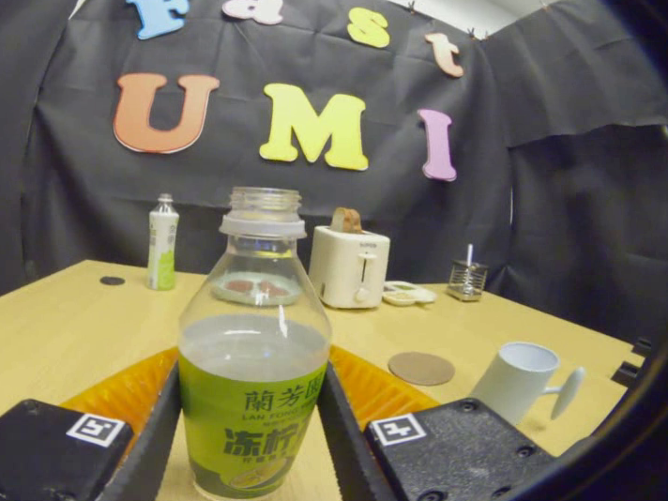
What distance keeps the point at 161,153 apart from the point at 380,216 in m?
0.68

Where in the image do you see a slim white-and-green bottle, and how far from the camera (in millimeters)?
[161,245], 506 millimeters

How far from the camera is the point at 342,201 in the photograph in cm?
89.0

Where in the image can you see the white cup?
(523, 382)

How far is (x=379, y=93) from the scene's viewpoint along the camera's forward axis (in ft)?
2.99

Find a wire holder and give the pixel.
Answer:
(467, 279)

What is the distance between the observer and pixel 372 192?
3.014 feet

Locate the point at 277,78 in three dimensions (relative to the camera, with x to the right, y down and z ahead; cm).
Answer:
(-14.1, -60.3, 77.5)

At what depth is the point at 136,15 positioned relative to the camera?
0.53 m

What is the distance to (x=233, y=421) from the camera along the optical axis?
8.6 cm

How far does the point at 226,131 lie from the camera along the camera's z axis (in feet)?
2.42

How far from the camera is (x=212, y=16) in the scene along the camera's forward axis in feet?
2.13

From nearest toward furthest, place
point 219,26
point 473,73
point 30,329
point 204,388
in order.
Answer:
1. point 204,388
2. point 30,329
3. point 219,26
4. point 473,73

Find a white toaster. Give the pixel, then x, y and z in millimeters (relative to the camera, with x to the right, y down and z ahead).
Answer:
(349,265), at (31, 32, 585)

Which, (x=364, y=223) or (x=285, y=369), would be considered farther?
(x=364, y=223)

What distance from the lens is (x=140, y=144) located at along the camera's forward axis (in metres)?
0.64

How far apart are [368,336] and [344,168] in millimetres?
600

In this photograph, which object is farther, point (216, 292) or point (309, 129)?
point (309, 129)

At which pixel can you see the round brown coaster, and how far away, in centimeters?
(420,369), 36.1 centimeters

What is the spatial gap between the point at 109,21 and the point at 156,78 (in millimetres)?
384

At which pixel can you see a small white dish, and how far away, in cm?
(407, 294), 72.1 cm

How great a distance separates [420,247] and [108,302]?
36.01 inches

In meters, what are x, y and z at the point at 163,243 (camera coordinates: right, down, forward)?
(-0.319, -0.012, 0.508)
